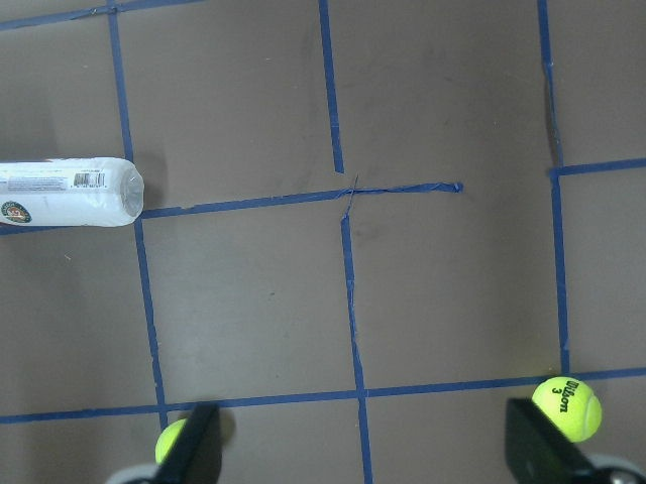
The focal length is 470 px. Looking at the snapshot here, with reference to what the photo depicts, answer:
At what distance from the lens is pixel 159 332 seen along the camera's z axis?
0.566 meters

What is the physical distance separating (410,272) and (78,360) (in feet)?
1.373

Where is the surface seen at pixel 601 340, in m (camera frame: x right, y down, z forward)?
(0.316, 0.111, 0.534)

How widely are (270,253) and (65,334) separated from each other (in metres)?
0.275

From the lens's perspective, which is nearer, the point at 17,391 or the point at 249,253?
the point at 249,253

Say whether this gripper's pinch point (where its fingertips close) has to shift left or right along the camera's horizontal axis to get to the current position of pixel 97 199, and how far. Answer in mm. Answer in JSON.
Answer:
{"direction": "left", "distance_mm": 246}

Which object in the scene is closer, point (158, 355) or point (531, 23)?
point (531, 23)

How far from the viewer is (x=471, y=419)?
0.552m

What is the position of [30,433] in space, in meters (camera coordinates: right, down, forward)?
(-0.372, 0.240, 0.590)

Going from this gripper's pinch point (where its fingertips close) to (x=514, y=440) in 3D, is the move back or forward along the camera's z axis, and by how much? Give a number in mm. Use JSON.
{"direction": "back", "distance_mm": 21}

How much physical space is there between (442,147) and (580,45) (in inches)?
7.15

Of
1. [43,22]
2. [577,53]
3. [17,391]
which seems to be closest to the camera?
[577,53]

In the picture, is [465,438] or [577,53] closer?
[577,53]

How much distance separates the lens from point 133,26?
0.533m

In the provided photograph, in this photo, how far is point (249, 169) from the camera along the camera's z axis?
0.541m

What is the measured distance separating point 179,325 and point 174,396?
0.090 m

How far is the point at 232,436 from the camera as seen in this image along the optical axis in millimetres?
573

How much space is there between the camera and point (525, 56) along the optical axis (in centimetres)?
51.0

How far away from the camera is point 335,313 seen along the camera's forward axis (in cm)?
55.0

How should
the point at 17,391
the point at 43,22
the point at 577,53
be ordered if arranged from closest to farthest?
the point at 577,53 → the point at 43,22 → the point at 17,391

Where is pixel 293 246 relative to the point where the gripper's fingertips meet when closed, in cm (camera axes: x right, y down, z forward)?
(-4.8, -5.4, 38.5)

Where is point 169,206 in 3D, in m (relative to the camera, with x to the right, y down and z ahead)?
(-0.182, -0.044, 0.551)

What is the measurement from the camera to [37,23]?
54.0 centimetres

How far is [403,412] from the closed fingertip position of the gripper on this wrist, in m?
0.429

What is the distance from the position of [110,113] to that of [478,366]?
521 millimetres

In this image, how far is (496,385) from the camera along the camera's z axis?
1.793 feet

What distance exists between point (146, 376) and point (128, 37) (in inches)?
15.76
